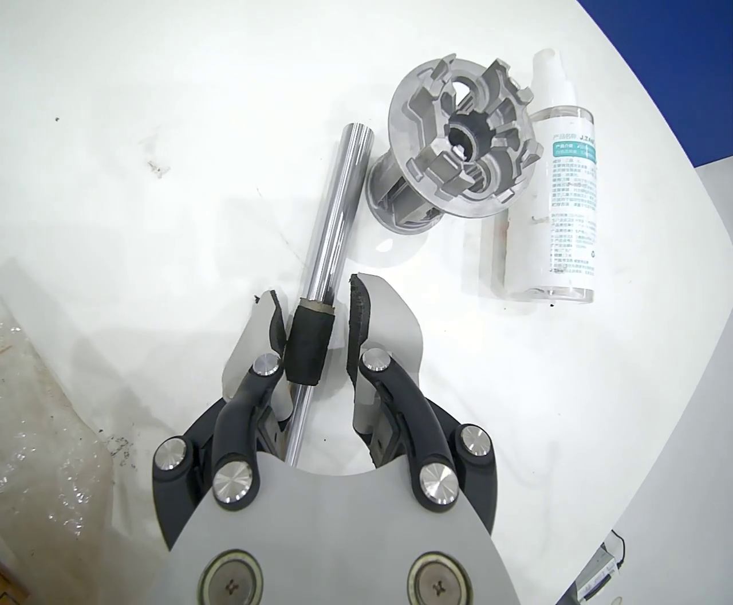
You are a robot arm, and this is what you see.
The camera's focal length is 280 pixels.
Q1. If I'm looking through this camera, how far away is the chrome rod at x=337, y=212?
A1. Roughly 5.0in.

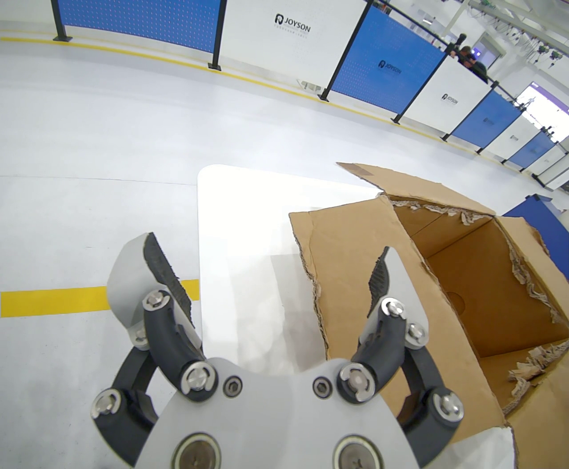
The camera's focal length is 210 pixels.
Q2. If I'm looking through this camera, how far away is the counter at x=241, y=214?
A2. Roughly 14.3in.

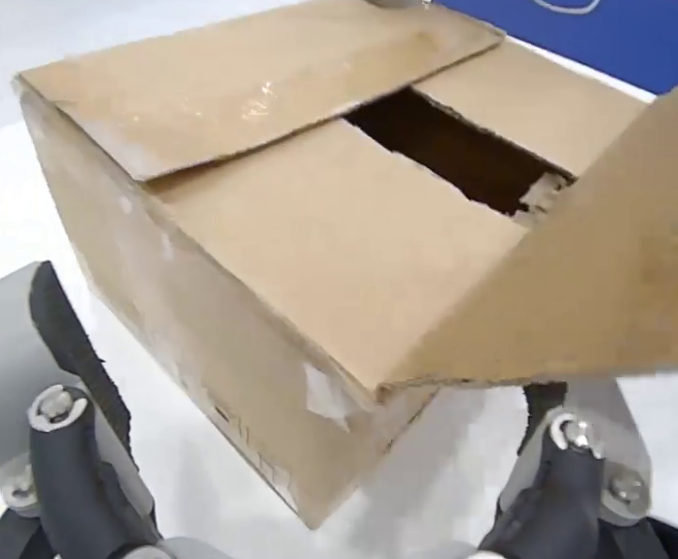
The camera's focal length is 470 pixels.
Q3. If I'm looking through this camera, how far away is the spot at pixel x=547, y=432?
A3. Roughly 3.5in.

